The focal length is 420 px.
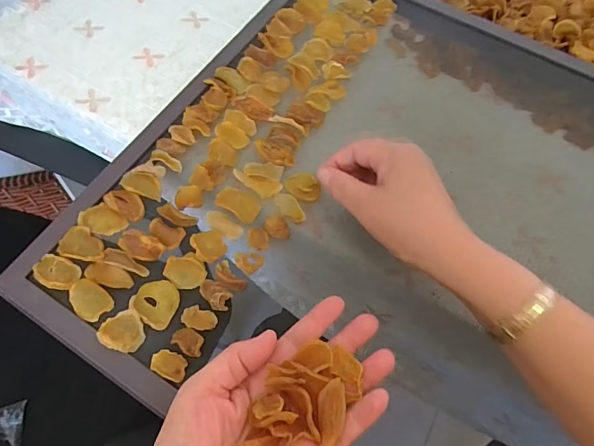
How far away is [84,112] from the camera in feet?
1.386

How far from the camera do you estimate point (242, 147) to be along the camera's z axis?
15.32 inches

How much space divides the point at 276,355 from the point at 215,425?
2.22 inches

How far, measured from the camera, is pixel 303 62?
430 millimetres

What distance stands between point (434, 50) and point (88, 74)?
0.385 m

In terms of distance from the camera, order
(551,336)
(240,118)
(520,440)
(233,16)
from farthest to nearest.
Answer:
(233,16), (520,440), (240,118), (551,336)

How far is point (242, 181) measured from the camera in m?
0.374

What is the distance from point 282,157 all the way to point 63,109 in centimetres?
24.2

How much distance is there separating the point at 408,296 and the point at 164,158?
244 millimetres

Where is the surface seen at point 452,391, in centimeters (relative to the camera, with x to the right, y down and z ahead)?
(17.2, 18.6, 46.6)

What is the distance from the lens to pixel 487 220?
381mm

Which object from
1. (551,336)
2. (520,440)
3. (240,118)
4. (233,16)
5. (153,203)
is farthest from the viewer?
(233,16)

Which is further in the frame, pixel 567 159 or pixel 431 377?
pixel 431 377

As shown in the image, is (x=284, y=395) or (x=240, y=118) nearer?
(x=284, y=395)

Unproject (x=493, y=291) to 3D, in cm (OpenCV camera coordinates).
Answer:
(12.0, 4.2, 25.8)

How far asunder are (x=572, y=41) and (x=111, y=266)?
20.38 inches

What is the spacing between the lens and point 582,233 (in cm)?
38.3

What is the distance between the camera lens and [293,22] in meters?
0.446

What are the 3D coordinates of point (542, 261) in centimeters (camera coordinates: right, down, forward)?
(21.2, 3.4, 36.5)

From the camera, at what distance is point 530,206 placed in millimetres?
392

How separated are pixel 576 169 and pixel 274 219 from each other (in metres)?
0.306

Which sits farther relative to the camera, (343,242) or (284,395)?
(343,242)

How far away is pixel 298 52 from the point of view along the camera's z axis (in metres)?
0.436
